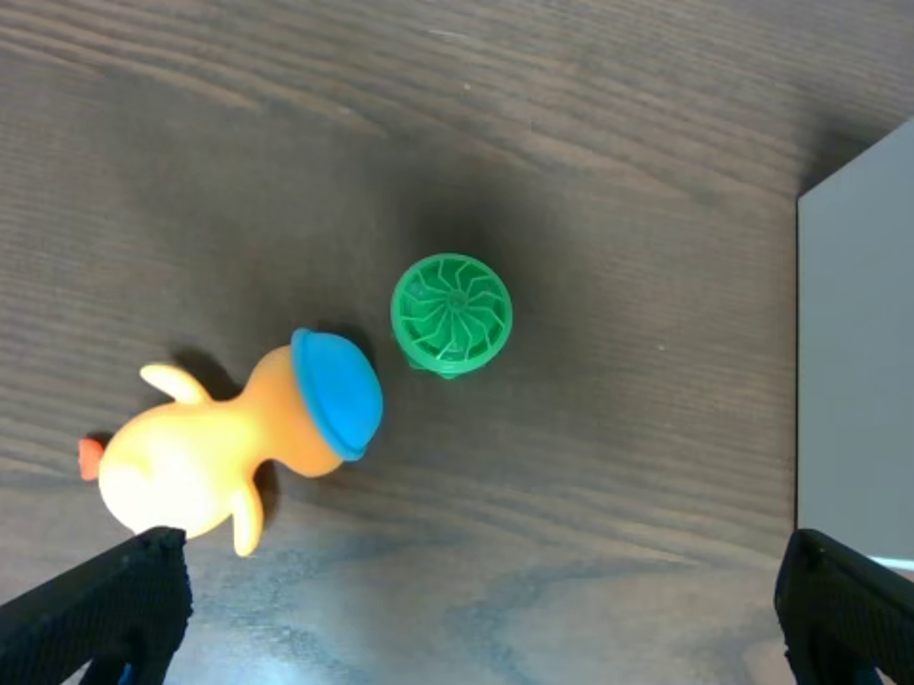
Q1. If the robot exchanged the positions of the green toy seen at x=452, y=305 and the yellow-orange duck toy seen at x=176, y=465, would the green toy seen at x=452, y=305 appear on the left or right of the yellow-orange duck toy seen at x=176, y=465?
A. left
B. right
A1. A

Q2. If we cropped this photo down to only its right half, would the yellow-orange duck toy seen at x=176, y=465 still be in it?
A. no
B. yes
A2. A

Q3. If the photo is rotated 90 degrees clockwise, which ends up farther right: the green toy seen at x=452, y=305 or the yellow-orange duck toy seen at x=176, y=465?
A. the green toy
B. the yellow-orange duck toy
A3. A

